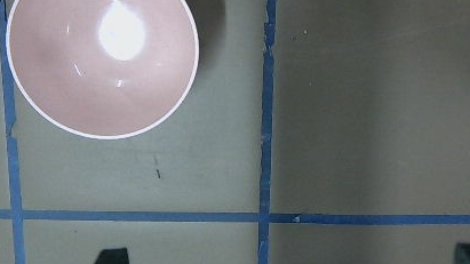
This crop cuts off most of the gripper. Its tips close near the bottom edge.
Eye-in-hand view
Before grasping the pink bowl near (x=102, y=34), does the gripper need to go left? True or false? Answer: True
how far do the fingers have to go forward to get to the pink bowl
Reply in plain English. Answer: 0.322 metres along the approach axis.
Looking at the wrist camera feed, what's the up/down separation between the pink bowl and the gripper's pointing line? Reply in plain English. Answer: The pink bowl is 0.056 metres up.
